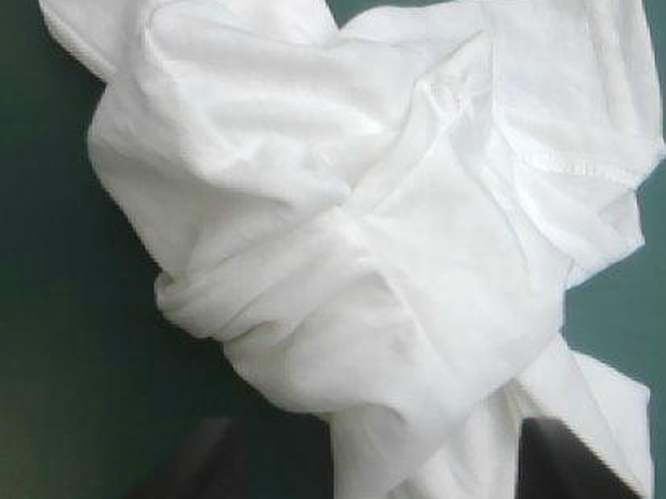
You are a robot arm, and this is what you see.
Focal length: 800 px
ok so point column 405, row 81 and point column 180, row 391, which one is further away from the camera in this shot
A: point column 405, row 81
B: point column 180, row 391

B

What is the depth value of point column 70, row 279?
A: 0.099 metres
B: 0.157 metres
C: 0.249 metres

C

What distance is point column 504, row 430 from the camera at?
A: 0.130 metres
B: 0.225 metres

B

At what distance from the camera does point column 441, row 128 appear?
A: 0.493 metres
B: 0.202 metres
C: 0.316 metres

B

From the camera, how far is point column 93, row 20?
A: 0.402 metres
B: 0.153 metres
C: 0.094 metres
D: 0.248 metres

D

